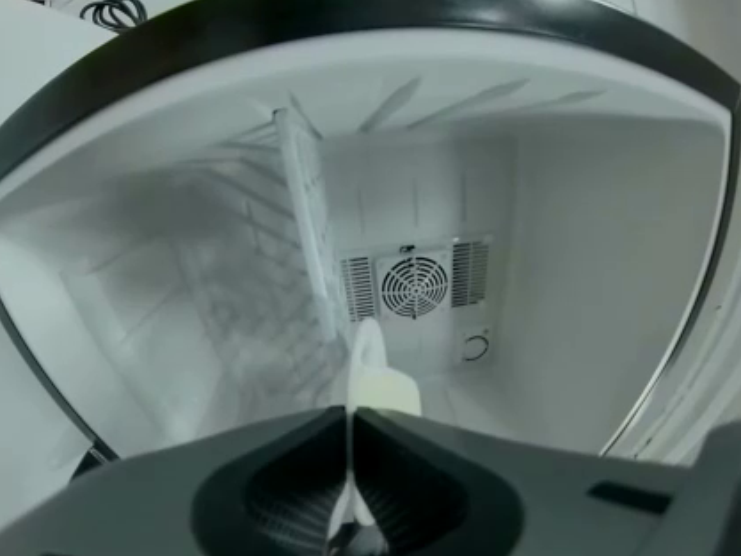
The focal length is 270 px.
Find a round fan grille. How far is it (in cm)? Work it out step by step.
Position in the image: (414, 285)
Opposite edges: (391, 309), (436, 263)
Size in the image = sqrt((436 - 391)^2 + (309 - 263)^2) = 64 px
Physical size ≈ 7.7 cm
Depth = focal length * physical size / size in the image = 270 * 7.7 / 64 = 32.5 cm
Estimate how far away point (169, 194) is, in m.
0.232
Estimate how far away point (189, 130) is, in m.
0.086
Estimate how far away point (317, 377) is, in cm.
37.9
